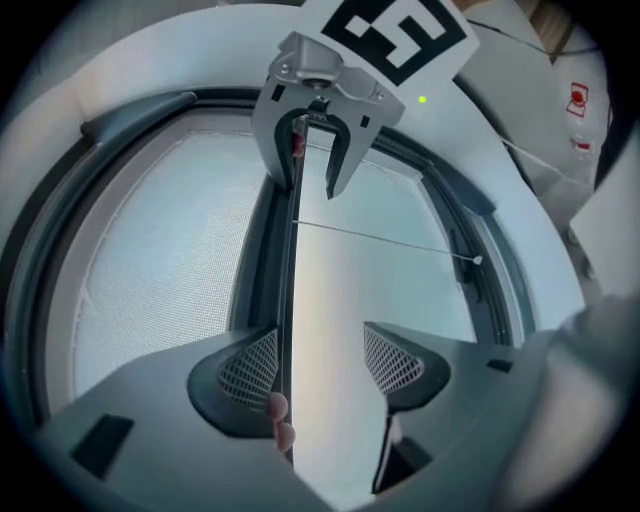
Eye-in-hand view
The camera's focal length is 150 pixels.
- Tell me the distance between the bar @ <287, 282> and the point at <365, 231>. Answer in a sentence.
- The segment joining the bar @ <287, 282> and the point at <365, 231> has a length of 0.199 m.
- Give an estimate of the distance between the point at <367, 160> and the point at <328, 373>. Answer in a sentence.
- distance from the point at <367, 160> to the point at <328, 373> is roughly 0.514 m
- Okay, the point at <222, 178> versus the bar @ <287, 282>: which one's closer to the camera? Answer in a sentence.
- Between the point at <222, 178> and the bar @ <287, 282>, the lens is nearest to the bar @ <287, 282>.
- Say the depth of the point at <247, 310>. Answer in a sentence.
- The depth of the point at <247, 310> is 0.096 m.
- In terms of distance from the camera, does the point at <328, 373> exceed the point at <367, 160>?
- No.
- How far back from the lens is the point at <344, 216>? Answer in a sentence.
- The distance from the camera to the point at <344, 216> is 0.269 m.
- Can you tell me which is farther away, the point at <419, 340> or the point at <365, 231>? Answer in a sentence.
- Between the point at <419, 340> and the point at <365, 231>, the object deeper in the scene is the point at <365, 231>.
